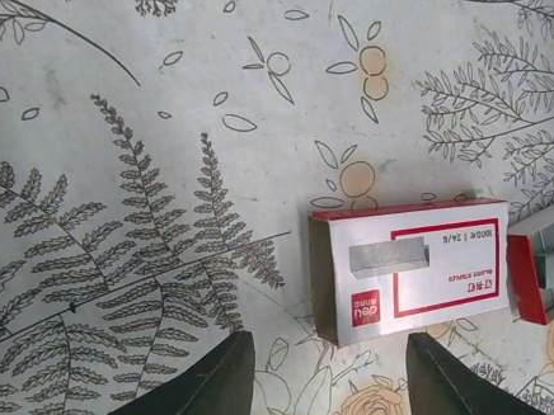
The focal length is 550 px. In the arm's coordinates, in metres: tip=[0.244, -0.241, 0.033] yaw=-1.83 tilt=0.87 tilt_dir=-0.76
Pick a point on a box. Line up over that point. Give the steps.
Box: at (407, 265)
Going straight down, the gripper lands at: (296, 319)
Offset right in the picture ≈ 0.030 m
Offset up in the picture ≈ 0.017 m
Picture right, in the arm's axes = (cos(yaw), sin(yaw)) = (cos(-1.83), sin(-1.83)) = (-0.256, -0.967)
Picture up, in the arm's axes = (-sin(yaw), cos(yaw)) = (0.967, -0.256)
Move = offset right × picture right + offset up × picture up = 0.030 × (-0.256, -0.967) + 0.017 × (0.967, -0.256) = (0.009, -0.033) m
Goal = tip + move = (0.244, -0.241) + (0.009, -0.033) = (0.253, -0.274) m
Length of the move = √(0.009² + (-0.033)²) = 0.034 m
Lined up before moving (within 0.02 m)? 0.034 ≥ 0.02, so no
